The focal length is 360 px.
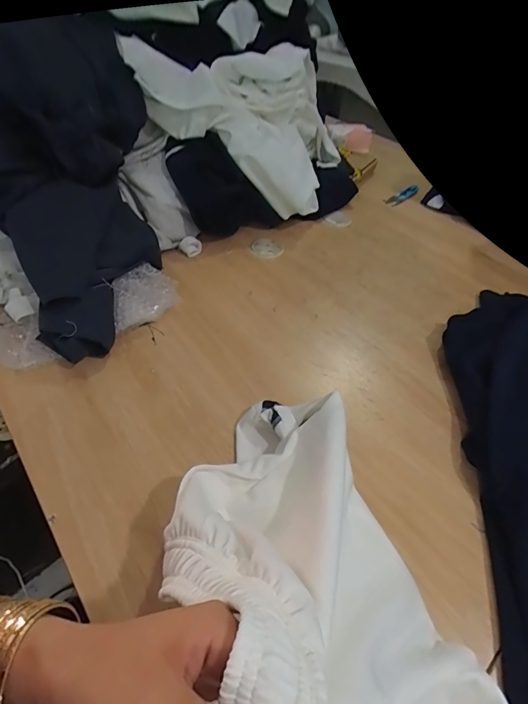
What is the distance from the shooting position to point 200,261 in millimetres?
682

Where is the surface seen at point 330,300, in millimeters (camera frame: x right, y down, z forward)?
(113, -88, 619)

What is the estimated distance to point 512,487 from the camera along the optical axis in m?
0.375

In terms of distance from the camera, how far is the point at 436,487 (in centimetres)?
41.2

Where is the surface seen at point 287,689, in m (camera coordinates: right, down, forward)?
(0.010, 0.145, 0.156)

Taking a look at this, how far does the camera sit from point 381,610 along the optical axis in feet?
0.902

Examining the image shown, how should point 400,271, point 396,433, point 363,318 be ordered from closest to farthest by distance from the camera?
point 396,433, point 363,318, point 400,271

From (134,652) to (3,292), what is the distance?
563 mm

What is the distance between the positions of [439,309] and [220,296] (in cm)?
36.6

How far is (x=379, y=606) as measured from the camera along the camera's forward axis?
277 mm

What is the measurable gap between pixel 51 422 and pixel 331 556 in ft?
1.202

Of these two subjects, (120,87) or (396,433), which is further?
(120,87)

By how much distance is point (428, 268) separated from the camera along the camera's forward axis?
0.694 m

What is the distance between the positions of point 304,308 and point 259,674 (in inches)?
19.59

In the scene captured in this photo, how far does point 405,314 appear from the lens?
23.82 inches

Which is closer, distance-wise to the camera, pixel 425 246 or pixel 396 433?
pixel 396 433

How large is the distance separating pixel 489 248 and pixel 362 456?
0.576 metres

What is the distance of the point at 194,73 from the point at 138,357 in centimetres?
53.1

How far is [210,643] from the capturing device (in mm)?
168

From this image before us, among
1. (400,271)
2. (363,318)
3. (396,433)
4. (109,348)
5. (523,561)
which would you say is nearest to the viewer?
(523,561)

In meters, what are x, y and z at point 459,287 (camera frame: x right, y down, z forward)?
(0.352, -0.116, 0.656)

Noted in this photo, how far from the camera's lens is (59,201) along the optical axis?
1.881ft

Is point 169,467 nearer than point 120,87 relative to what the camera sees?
Yes
